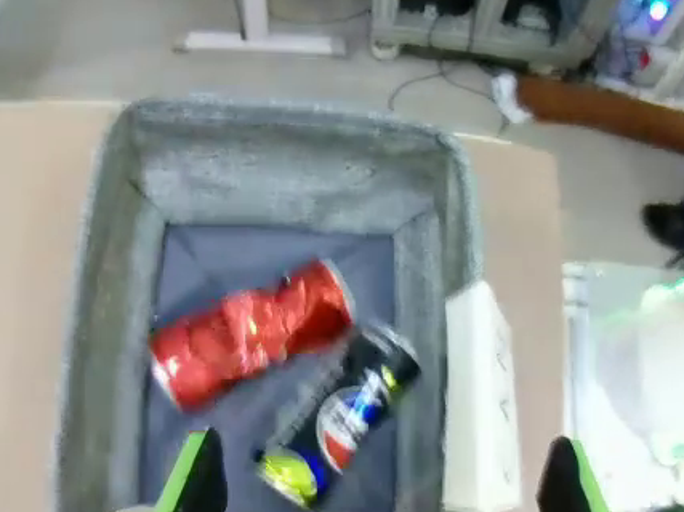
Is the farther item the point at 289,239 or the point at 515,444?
the point at 289,239

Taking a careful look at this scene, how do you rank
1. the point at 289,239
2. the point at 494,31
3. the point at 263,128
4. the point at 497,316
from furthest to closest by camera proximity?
the point at 494,31
the point at 289,239
the point at 263,128
the point at 497,316

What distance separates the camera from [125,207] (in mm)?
364

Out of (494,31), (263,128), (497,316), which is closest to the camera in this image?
(497,316)

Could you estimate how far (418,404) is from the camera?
0.367 m

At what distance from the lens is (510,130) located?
62.37 inches

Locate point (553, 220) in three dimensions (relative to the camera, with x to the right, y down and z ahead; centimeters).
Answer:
(16.8, -3.1, 44.3)

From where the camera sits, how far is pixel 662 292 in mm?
532

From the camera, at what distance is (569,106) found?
157.4 cm

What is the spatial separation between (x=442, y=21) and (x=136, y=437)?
145.5 cm

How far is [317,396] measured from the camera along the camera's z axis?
1.091 feet

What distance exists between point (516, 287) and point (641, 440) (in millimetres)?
238

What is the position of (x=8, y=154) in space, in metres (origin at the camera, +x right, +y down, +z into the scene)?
(-0.283, -0.093, 0.438)

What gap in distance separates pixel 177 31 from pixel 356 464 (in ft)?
5.422

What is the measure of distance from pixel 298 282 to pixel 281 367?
0.204 ft

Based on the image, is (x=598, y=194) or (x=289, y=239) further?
(x=598, y=194)

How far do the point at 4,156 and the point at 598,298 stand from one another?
0.578m

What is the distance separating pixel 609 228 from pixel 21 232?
4.822 ft

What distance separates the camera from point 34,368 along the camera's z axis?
367mm

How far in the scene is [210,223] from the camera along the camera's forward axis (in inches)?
16.04

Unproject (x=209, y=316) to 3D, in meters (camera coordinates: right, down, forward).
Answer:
(-0.081, 0.036, 0.347)

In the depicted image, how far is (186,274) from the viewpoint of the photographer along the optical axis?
15.57 inches

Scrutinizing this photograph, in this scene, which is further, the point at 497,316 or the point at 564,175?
the point at 564,175
